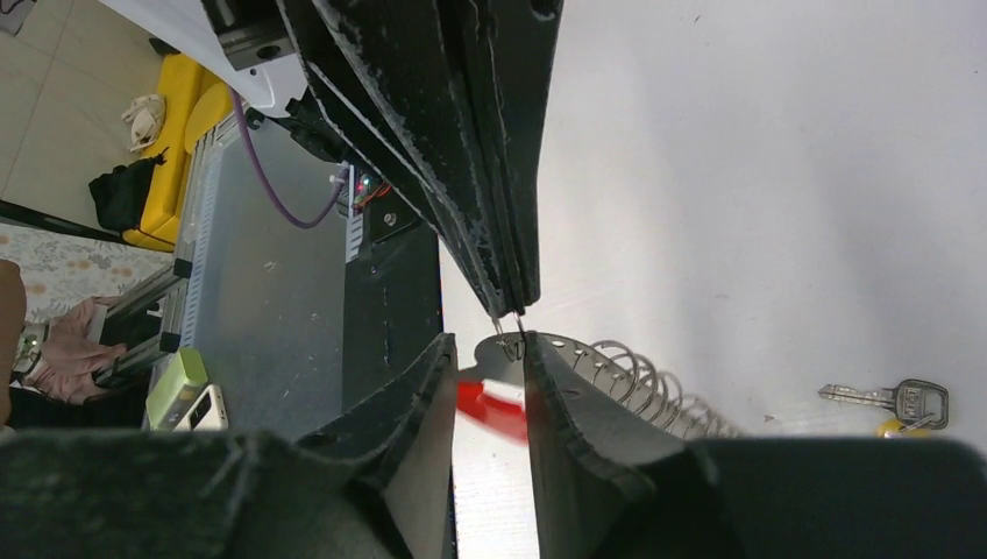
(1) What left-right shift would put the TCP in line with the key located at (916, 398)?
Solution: 213 millimeters right.
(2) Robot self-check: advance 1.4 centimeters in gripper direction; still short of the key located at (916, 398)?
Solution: Yes.
